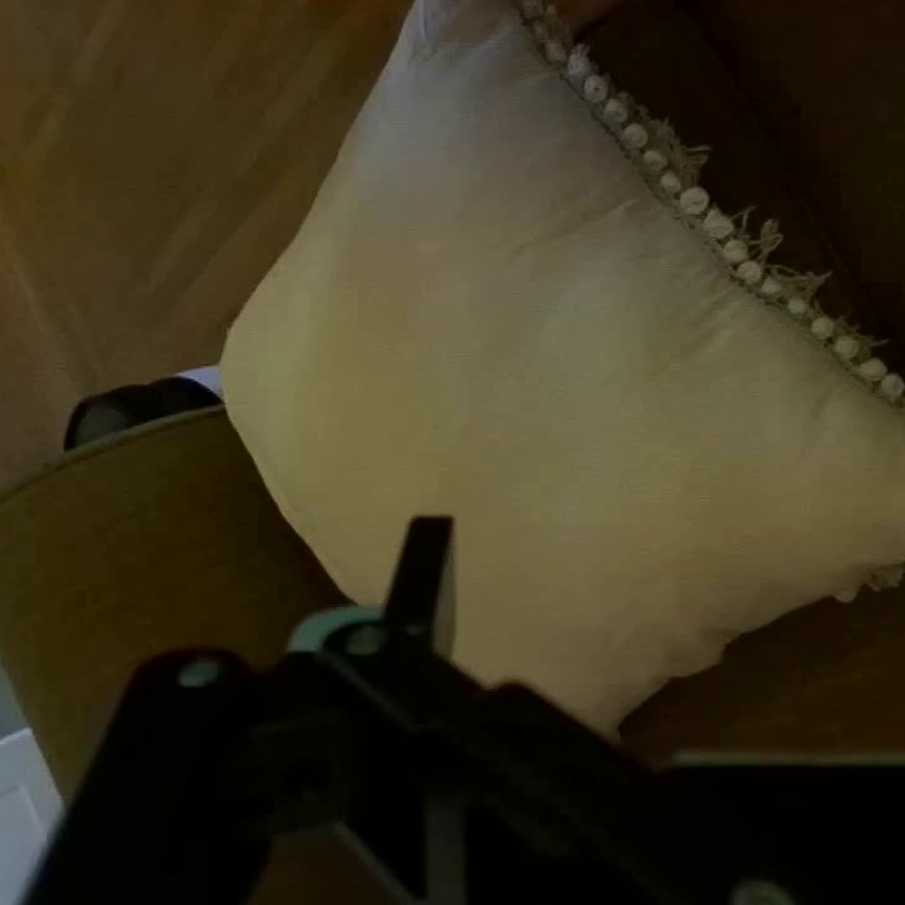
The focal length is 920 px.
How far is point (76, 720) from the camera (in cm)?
81.1
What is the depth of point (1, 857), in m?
2.701
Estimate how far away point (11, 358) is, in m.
2.312
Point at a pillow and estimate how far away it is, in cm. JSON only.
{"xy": [571, 366], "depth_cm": 52.2}
